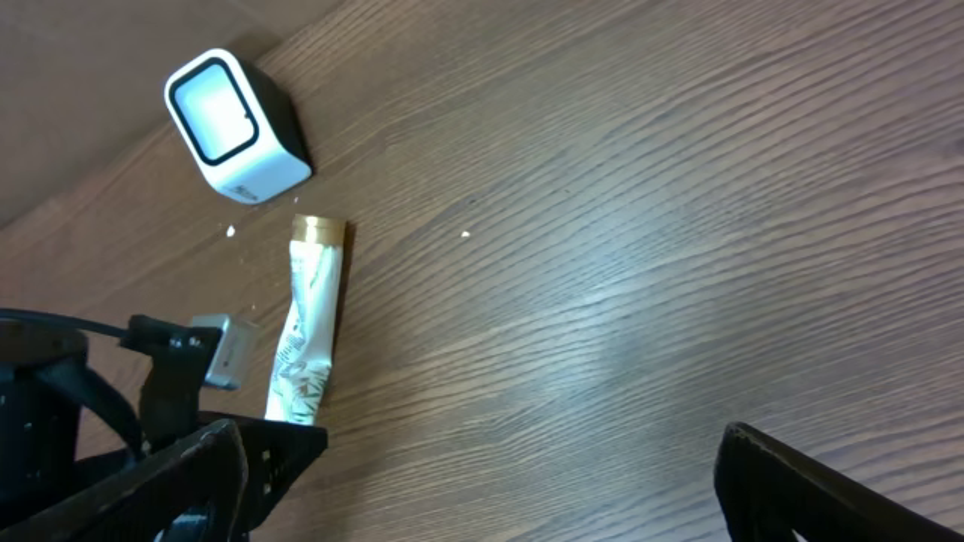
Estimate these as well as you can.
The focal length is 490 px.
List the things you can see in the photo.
A gold-capped tube, a white and black block-like device, a small silvery object, black gripper parts, a cable and a wooden surface are in view.

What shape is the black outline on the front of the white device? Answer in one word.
Square

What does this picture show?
A wooden surface seen from above holds a tube with a gold cap and a small white and black device, with dark gripper parts at the bottom edge.

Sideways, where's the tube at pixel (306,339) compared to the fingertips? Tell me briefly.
About 16.1cm to the left.

